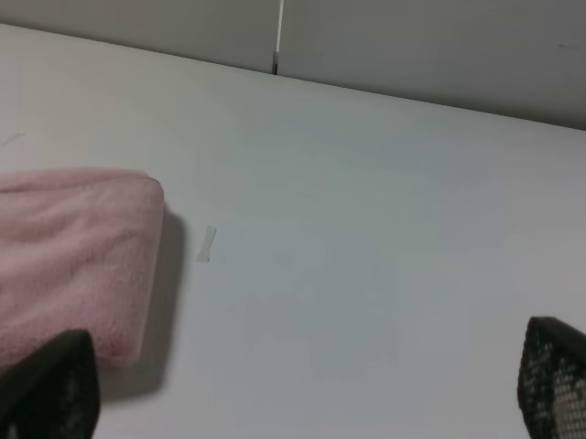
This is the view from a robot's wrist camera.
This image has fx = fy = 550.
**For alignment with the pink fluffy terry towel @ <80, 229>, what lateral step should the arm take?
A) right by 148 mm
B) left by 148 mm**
B) left by 148 mm

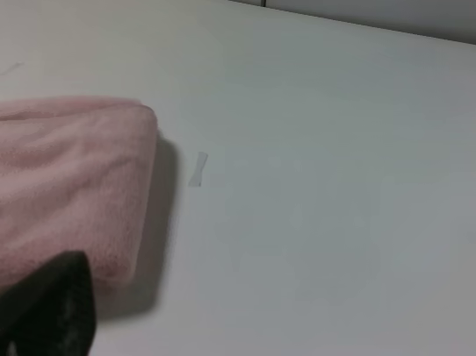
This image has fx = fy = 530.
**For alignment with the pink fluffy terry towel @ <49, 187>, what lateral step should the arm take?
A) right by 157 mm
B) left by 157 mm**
B) left by 157 mm

